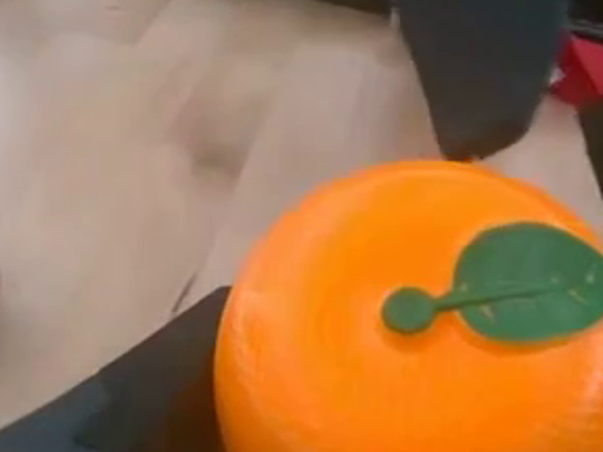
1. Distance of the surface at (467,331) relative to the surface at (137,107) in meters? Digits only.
0.339
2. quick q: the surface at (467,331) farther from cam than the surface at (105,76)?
No.
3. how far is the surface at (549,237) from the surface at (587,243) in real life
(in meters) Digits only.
0.005
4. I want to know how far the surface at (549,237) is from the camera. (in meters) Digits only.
0.073
